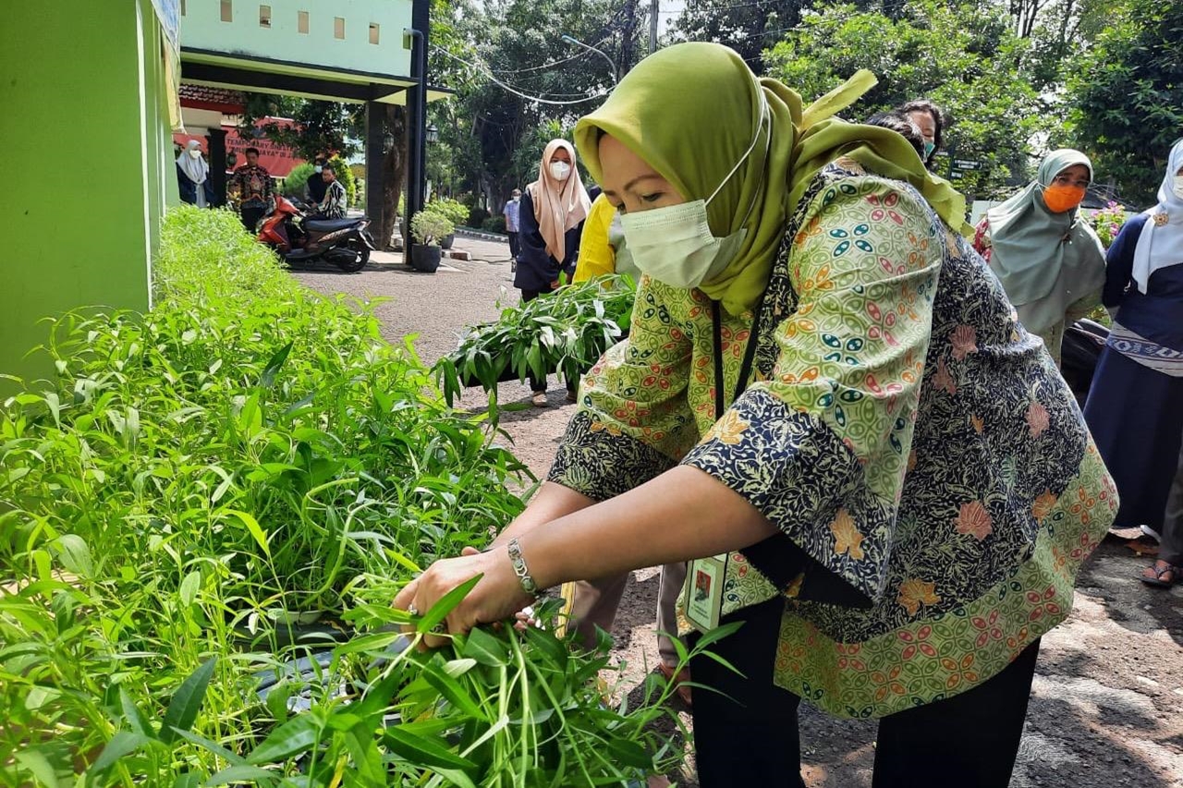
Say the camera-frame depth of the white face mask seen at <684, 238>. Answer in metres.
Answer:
The white face mask seen at <684, 238> lies at roughly 1.76 meters from the camera.
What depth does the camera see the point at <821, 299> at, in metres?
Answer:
The depth of the point at <821, 299> is 1.57 meters.
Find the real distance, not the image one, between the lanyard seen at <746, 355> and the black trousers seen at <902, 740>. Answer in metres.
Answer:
As the crow flies, the lanyard seen at <746, 355> to the black trousers seen at <902, 740> is 0.66 meters.
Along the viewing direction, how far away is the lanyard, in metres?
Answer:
From where the picture was taken, the lanyard is about 1.79 meters away.
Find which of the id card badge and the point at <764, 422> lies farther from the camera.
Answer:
Of the pair the id card badge and the point at <764, 422>, the one farther out is the id card badge.
